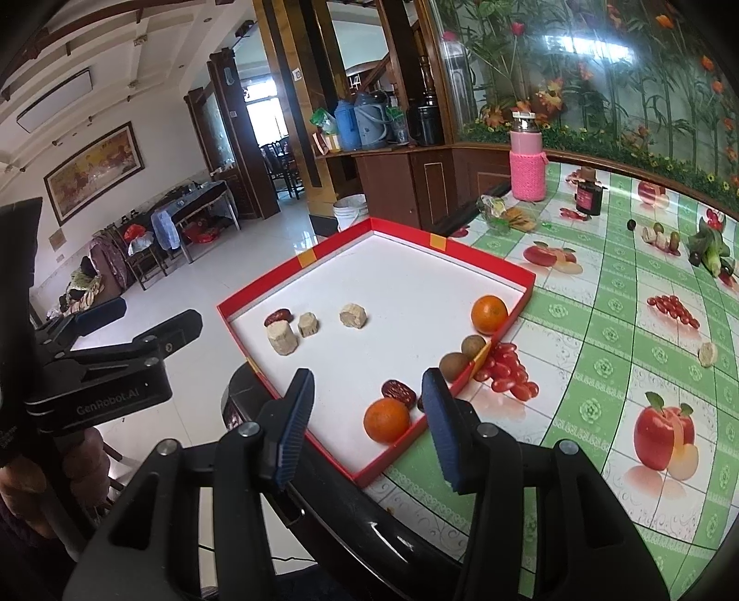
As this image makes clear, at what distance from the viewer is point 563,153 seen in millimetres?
920

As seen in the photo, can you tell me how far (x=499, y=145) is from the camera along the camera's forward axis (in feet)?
3.657

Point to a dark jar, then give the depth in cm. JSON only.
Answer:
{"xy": [588, 197], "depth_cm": 38.7}

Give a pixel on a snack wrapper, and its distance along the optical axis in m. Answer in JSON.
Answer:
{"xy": [506, 215], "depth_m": 0.376}

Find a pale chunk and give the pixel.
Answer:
(708,355)

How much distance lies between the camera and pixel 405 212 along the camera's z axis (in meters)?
1.626

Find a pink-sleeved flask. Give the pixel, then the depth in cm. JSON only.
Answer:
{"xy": [528, 162], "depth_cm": 43.2}

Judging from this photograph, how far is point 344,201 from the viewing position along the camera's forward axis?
201.9 cm

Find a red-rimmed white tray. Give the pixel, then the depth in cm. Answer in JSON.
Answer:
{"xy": [504, 267], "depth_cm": 28.6}

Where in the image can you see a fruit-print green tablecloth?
(614, 333)

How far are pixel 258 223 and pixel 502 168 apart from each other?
3002 millimetres

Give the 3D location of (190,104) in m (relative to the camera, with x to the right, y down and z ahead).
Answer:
(-2.873, -3.277, 3.112)

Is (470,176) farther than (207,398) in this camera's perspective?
Yes

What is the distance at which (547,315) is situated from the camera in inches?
9.83

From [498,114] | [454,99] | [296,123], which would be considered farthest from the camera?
[296,123]

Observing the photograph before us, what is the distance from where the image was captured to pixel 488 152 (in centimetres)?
118.1

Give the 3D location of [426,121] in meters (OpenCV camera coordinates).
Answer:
(0.316, -0.967, 1.256)

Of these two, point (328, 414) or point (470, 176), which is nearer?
point (328, 414)

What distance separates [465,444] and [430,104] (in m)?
1.669

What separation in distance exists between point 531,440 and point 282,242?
105.78 inches

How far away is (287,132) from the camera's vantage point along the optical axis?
1975 mm

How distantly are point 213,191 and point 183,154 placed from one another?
1638 mm

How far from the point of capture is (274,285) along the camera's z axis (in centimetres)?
35.1
